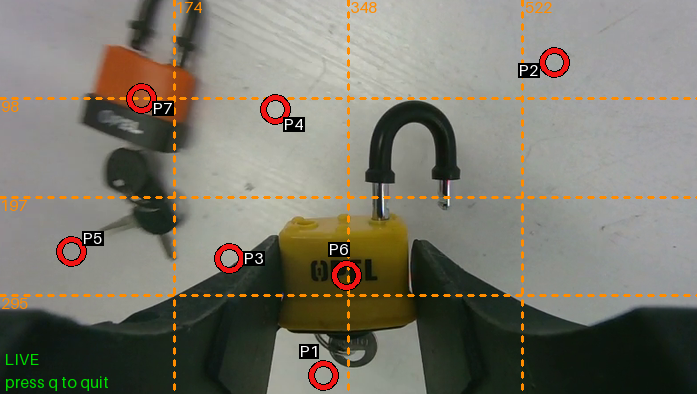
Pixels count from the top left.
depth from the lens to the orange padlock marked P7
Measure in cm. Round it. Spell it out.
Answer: eighteen centimetres
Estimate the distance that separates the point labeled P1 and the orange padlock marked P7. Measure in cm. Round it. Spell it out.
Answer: nineteen centimetres
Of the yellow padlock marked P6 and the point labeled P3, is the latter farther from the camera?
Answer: yes
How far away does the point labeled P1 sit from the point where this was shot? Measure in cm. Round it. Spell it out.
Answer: twenty-four centimetres
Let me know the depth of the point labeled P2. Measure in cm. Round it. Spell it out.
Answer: nineteen centimetres
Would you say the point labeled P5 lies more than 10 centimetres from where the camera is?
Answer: yes
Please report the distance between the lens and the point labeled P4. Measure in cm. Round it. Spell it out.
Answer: twenty centimetres
